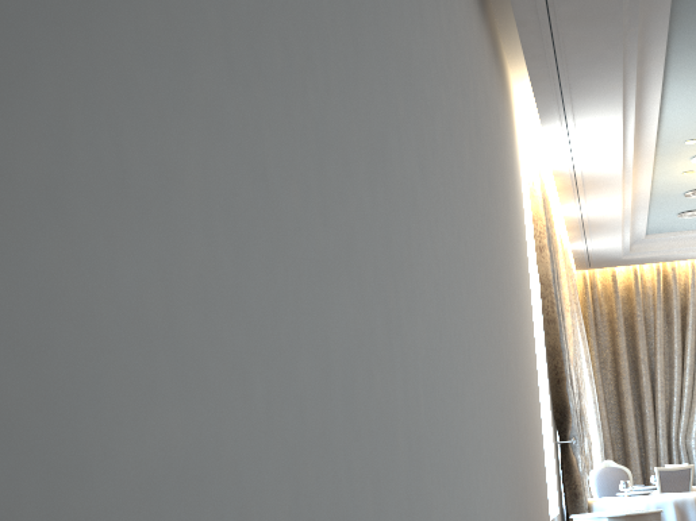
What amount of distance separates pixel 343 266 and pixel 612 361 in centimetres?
1530

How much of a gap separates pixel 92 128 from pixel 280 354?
0.85 metres

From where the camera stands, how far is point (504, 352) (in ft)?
23.3

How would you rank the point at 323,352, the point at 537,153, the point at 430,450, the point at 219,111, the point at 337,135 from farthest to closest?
the point at 537,153 → the point at 430,450 → the point at 337,135 → the point at 323,352 → the point at 219,111

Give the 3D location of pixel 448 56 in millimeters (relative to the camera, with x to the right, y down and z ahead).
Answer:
(471, -957, 5650)

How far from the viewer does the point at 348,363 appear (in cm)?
289

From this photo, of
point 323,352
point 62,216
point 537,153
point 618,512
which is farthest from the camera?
point 537,153

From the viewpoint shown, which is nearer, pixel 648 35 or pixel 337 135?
pixel 337 135

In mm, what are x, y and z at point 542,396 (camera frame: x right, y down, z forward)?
(1864, 1300, 11345)

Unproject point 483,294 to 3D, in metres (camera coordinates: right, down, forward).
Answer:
(0.70, 0.18, 6.18)

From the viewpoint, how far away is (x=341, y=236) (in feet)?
9.72

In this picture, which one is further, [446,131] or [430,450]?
[446,131]

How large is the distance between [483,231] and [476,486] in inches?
70.8

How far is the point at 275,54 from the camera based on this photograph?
252cm

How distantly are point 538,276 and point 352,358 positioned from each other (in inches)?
346

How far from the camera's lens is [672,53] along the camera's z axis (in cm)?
923

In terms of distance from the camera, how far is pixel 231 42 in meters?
2.22

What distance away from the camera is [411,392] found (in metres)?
3.74

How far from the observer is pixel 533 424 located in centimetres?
889

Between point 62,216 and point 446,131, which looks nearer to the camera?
point 62,216

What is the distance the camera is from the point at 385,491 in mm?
3182

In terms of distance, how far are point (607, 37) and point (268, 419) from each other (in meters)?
6.42

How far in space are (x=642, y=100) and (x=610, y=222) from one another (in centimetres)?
425
